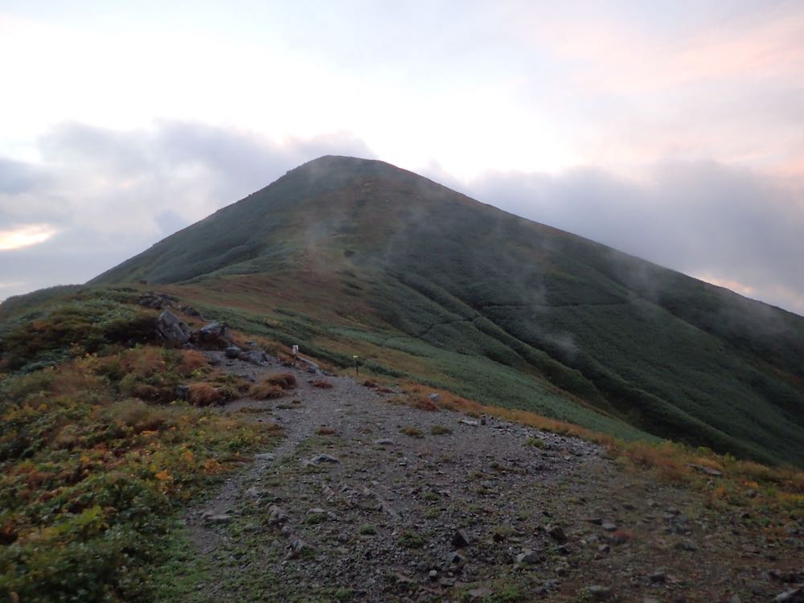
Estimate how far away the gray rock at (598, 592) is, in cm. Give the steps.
Edge pixels: (587, 593), (612, 593)
Real size ≈ 28.0 cm
Apparent size = 612 − 587 = 25 px
Focal length ≈ 580 px
Depth = focal length × real size ÷ apparent size = 580 × 28.0 ÷ 25 = 649.6 cm
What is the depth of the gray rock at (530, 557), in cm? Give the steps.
Edge pixels: (515, 556), (543, 558)
Real size ≈ 34.8 cm
Apparent size = √((543 − 515)² + (558 − 556)²) = 28 px
Depth = focal length × real size ÷ apparent size = 580 × 34.8 ÷ 28 = 720.9 cm
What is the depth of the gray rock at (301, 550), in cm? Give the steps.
Edge pixels: (287, 552), (313, 552)
Real size ≈ 34.1 cm
Apparent size = 313 − 287 = 26 px
Depth = focal length × real size ÷ apparent size = 580 × 34.1 ÷ 26 = 760.7 cm
